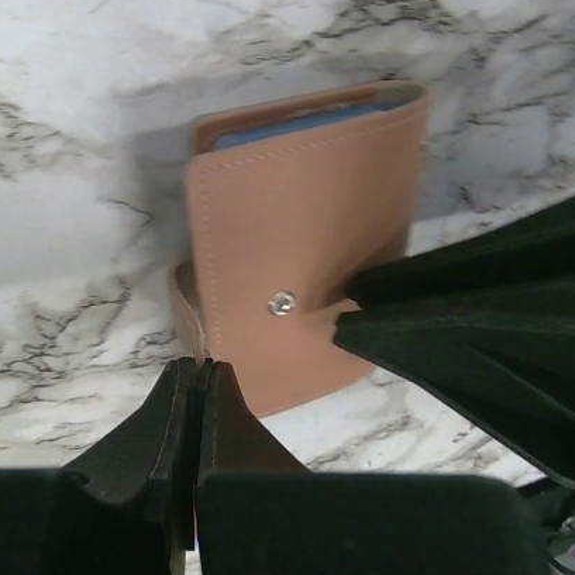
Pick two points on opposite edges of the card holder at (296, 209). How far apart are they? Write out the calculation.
True span ≈ 10.6 cm
Opposite edges: (263, 414), (317, 93)
Span in the image = √((317 − 263)² + (414 − 93)²) = 326 px
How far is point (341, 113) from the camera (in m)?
0.161
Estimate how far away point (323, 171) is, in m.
0.149
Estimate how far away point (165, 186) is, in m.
0.163
